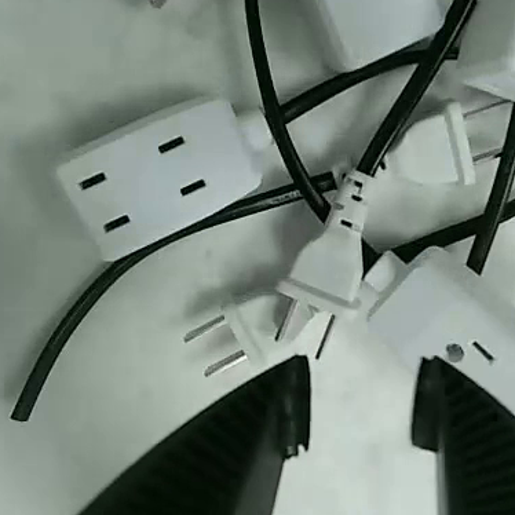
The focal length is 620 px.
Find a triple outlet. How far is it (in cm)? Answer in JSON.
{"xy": [157, 171], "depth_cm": 16.3}
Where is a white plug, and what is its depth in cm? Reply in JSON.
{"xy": [324, 273], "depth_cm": 17.4}
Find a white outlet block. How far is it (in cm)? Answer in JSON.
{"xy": [461, 320], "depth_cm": 16.4}
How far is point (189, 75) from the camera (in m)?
0.177
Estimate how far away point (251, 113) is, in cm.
17.4
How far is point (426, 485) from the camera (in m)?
0.219
